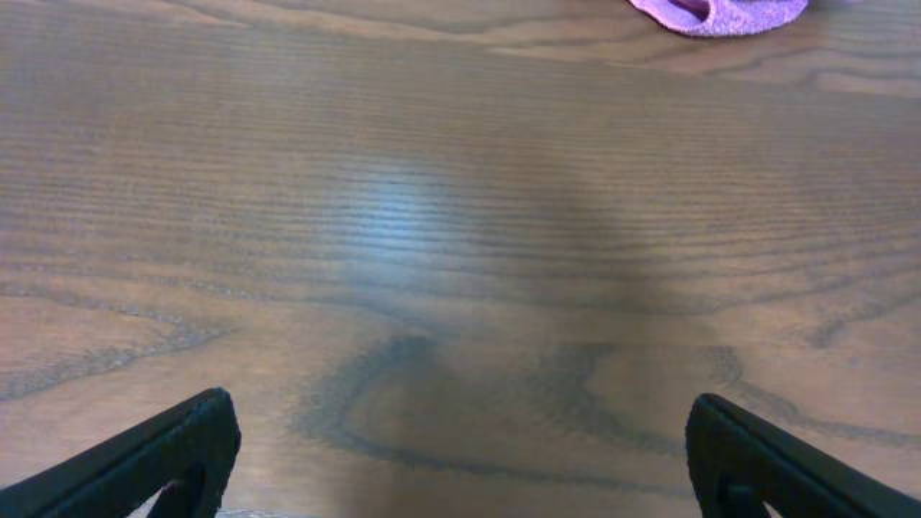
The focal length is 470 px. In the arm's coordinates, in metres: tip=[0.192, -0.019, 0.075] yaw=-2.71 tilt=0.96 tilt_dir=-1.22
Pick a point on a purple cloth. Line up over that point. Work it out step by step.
Purple cloth: at (695, 20)
Where the gripper would land: (428, 470)
Offset right in the image: about 0.160 m
Offset up in the image: about 0.266 m
Image right, in the arm's axes = (cos(yaw), sin(yaw)) = (cos(-2.71), sin(-2.71)) = (-0.908, -0.418)
Image up, in the arm's axes = (-sin(yaw), cos(yaw)) = (0.418, -0.908)
Move = offset right * image right + offset up * image up = 0.160 * (-0.908, -0.418) + 0.266 * (0.418, -0.908) = (-0.034, -0.308) m
Goal = tip + move = (0.192, -0.019) + (-0.034, -0.308) = (0.158, -0.327) m
Length of the move = sqrt((-0.034)^2 + (-0.308)^2) = 0.310 m
Already lined up (within 0.02 m)? 0.310 >= 0.02, so no
